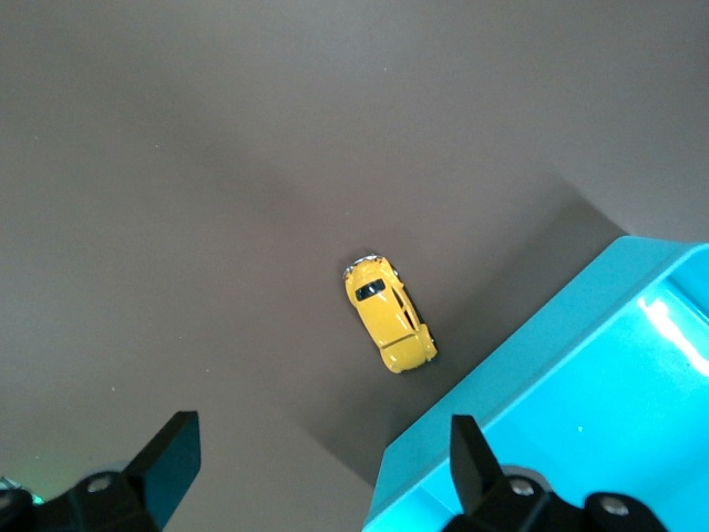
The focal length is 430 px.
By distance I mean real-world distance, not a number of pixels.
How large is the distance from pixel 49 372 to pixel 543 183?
517 millimetres

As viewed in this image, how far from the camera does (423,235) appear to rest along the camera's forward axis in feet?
1.21

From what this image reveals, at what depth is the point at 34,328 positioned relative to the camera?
0.43 metres

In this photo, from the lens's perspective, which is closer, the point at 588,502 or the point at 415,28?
the point at 588,502

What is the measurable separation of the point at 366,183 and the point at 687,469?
385 mm

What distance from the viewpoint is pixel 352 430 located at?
41.9 centimetres

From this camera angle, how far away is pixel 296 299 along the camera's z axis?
1.295 feet

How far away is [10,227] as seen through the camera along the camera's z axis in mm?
412

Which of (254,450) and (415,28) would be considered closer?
(415,28)

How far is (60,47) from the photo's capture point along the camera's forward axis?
0.36m

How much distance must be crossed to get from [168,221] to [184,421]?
0.964 ft

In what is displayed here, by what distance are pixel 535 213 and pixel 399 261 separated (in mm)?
119

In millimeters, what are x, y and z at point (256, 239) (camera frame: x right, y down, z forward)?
(-91, -25, 385)

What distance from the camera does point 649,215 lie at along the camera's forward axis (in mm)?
341

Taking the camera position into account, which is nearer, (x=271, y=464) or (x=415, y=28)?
(x=415, y=28)

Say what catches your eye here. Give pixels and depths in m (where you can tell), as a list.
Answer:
- turquoise bin (576, 367)
- yellow beetle car (388, 316): 0.356 m

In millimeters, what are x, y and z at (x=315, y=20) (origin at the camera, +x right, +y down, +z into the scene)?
(-33, -196, 337)

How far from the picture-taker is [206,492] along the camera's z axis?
0.46m
